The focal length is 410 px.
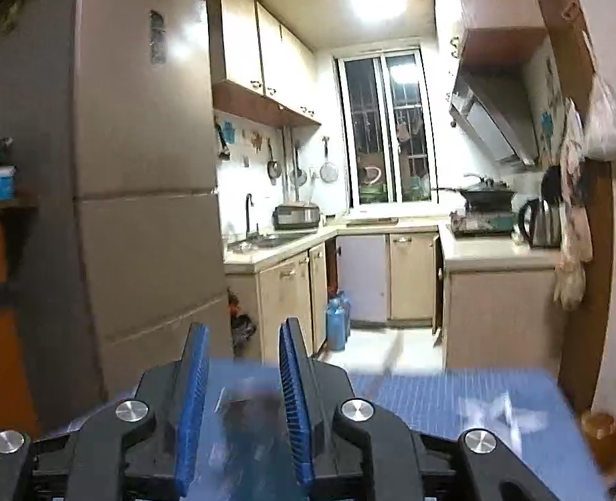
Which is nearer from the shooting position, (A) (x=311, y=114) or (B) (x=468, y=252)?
(B) (x=468, y=252)

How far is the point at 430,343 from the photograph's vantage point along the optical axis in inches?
107.24

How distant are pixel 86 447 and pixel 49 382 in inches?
47.50

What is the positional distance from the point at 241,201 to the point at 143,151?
178.1cm

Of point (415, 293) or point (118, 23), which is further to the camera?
point (415, 293)

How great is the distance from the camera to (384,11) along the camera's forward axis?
2.575 metres

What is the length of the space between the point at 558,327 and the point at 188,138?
152.3 centimetres

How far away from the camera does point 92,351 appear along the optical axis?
87.4 cm

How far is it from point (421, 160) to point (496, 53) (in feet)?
5.876

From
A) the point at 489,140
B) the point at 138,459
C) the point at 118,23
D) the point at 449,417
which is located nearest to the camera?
the point at 138,459

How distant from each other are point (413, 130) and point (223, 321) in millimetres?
2672

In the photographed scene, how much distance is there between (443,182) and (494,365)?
6.883ft

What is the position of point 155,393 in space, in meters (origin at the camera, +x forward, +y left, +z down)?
(0.085, 0.034, 0.033)

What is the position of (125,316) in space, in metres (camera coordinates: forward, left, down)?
(0.940, 0.445, 0.169)

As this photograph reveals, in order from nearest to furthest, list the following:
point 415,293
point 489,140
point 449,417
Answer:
point 449,417 → point 489,140 → point 415,293

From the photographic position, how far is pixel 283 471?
0.363 meters

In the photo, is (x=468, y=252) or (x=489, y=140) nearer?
(x=468, y=252)

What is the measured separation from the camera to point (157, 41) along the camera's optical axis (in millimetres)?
1008

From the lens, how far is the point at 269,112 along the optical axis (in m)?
2.723

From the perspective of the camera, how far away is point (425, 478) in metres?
0.069

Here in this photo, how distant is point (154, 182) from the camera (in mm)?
1032

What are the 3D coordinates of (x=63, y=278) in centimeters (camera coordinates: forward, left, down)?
(88.3, 59.5, 7.7)

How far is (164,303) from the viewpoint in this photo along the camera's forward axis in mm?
1071
